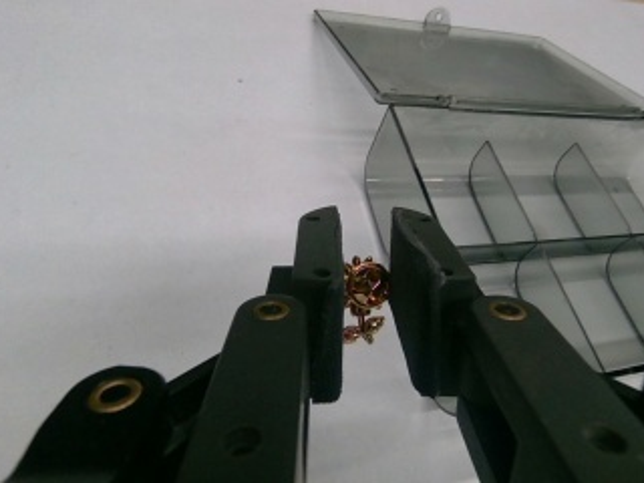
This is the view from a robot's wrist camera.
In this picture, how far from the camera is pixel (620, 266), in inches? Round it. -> 8 in.
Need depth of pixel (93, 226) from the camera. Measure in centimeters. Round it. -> 17 cm.
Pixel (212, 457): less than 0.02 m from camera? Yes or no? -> No.
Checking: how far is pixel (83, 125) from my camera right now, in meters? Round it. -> 0.20 m.
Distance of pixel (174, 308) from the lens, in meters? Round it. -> 0.16 m.
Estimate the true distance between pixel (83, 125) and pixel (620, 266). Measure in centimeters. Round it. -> 26 cm.
